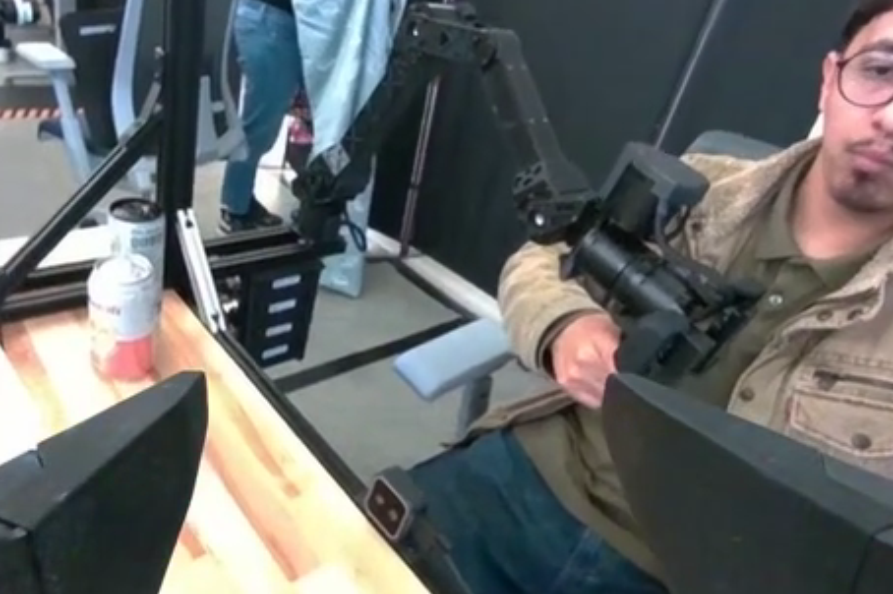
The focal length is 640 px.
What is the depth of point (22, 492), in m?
0.07
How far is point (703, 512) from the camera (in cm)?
8.1
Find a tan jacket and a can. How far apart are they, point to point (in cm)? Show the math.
Tan jacket: at (864, 376), depth: about 61.6 cm
Can: at (120, 280), depth: about 61.2 cm
Offset in the image plane: about 72.9 cm
Depth offset = 61.6 - 61.2 = 0.4 cm
Straight-line distance = sqrt(offset in the image plane^2 + depth offset^2) = sqrt(72.9^2 + 0.4^2) = 72.9 cm
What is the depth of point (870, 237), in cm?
59.6
